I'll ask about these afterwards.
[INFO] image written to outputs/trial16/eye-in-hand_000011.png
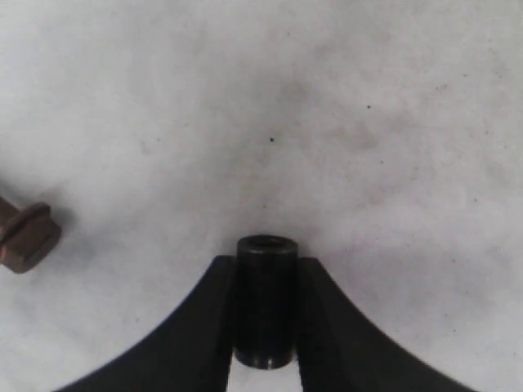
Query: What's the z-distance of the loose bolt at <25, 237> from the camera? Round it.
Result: 10 cm
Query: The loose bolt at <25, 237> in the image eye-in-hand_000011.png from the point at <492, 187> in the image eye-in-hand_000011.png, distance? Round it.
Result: 14 cm
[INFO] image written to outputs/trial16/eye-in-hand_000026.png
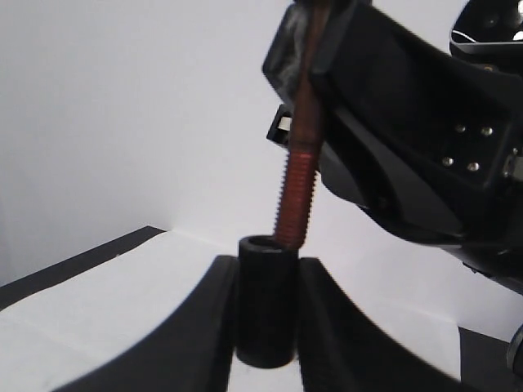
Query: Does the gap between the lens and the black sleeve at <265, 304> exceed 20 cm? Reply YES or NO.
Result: NO
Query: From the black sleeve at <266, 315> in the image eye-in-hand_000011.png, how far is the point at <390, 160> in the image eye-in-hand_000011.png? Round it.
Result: 6 cm
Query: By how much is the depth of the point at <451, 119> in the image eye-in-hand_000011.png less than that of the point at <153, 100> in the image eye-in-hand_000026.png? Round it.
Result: 73 cm
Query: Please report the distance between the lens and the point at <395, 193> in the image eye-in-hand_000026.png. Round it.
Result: 13 cm
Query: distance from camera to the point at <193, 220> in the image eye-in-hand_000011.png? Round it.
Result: 12 cm
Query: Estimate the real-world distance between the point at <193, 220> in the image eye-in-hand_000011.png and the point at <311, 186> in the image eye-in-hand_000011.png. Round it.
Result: 4 cm
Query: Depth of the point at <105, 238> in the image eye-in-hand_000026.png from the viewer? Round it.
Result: 99 cm
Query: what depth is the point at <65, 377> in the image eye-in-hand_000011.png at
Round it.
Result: 12 cm
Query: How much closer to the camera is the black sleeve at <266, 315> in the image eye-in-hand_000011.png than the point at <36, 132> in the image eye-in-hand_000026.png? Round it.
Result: 90 cm
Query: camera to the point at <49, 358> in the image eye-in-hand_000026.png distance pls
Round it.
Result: 48 cm
